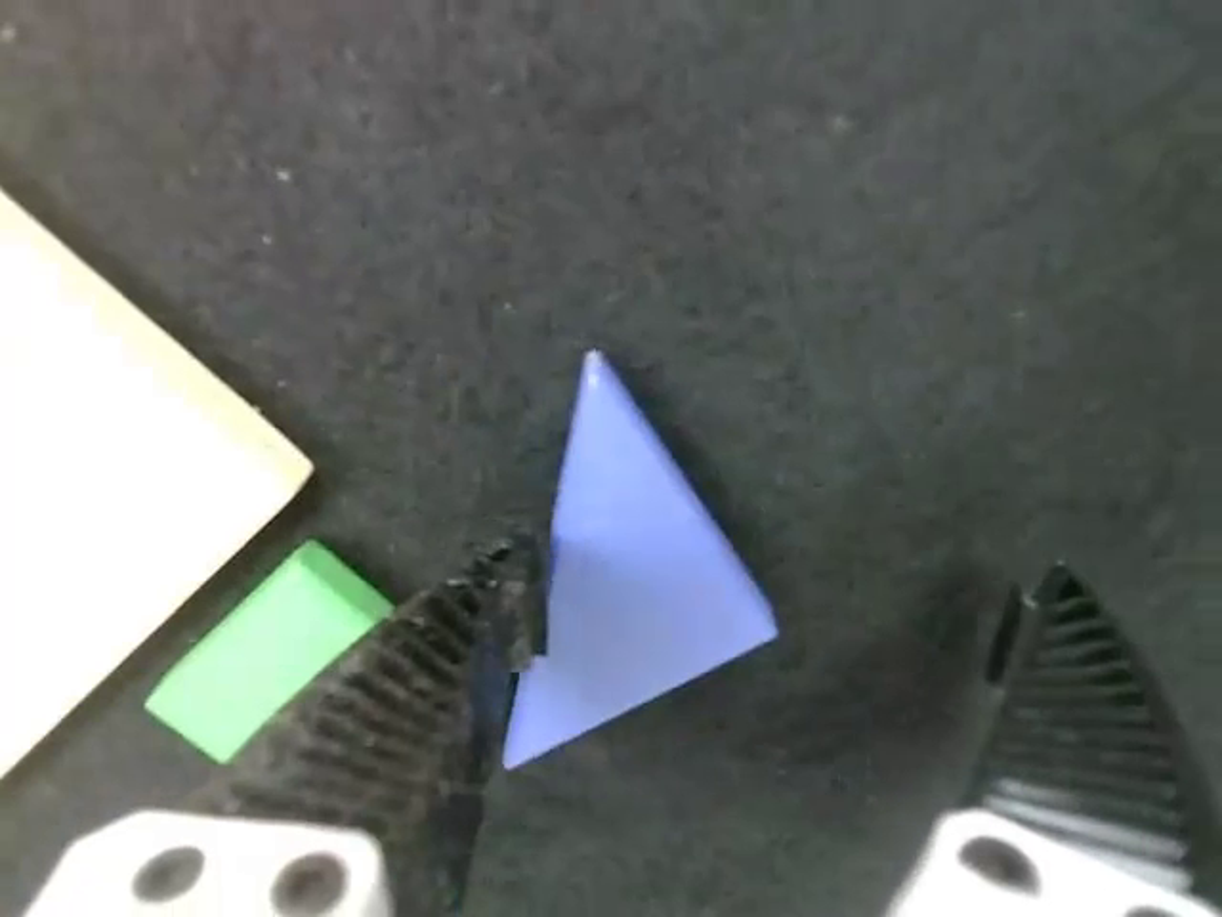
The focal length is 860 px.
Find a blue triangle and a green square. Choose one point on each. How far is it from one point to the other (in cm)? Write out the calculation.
Blue triangle: at (655, 602), depth ~ 11.6 cm
Green square: at (312, 610), depth ~ 12.0 cm
Offset across the image ~ 4.7 cm
Depth offset = 12.0 - 11.6 = 0.4 cm
Distance = sqrt(offset across the image**2 + depth offset**2) = sqrt(4.7**2 + 0.4**2) = 4.7 cm
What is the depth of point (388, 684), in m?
0.10
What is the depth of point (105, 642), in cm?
12.5
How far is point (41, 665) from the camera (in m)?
0.13
